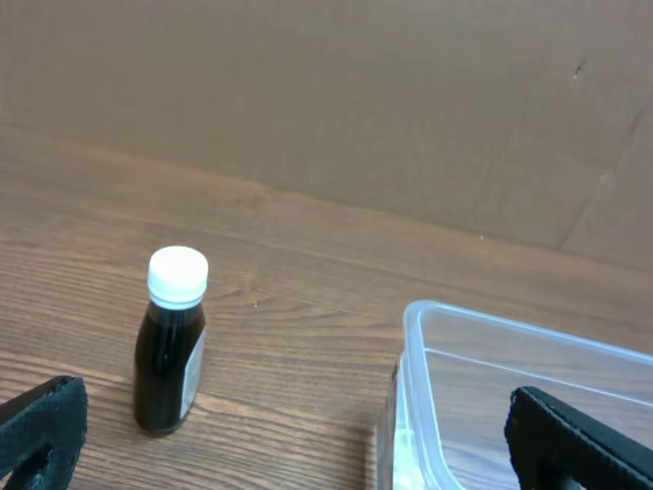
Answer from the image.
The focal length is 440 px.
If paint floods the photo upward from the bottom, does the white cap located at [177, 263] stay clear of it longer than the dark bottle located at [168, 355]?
yes

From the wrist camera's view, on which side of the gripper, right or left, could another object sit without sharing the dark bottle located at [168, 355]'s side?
right

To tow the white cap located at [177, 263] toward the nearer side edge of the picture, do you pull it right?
no

